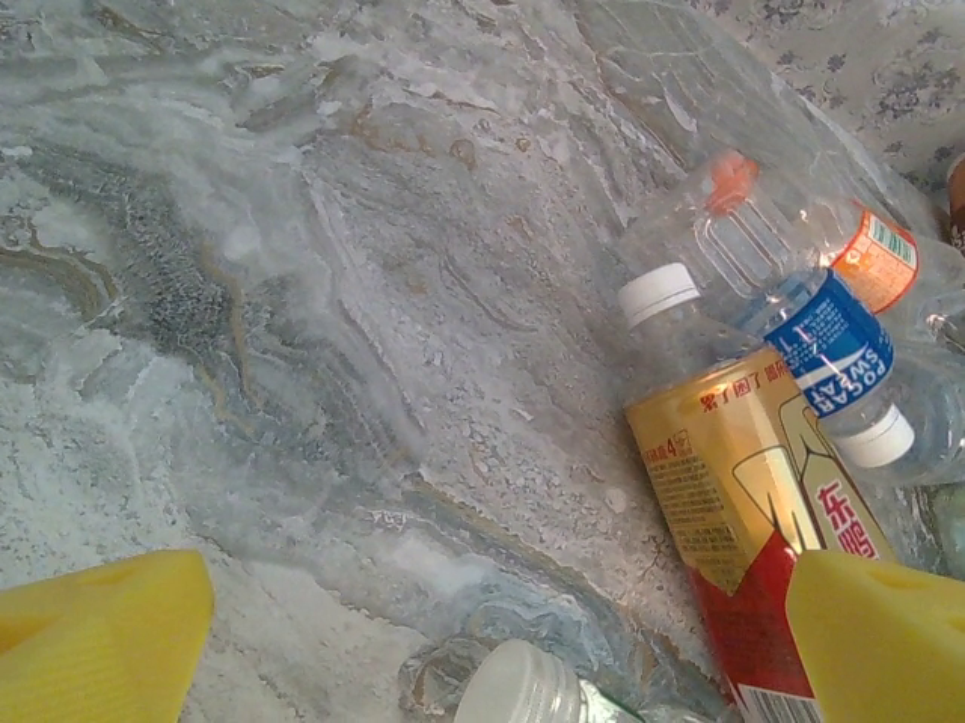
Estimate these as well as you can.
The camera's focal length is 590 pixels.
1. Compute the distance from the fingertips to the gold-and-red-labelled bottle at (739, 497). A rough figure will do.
142 millimeters.
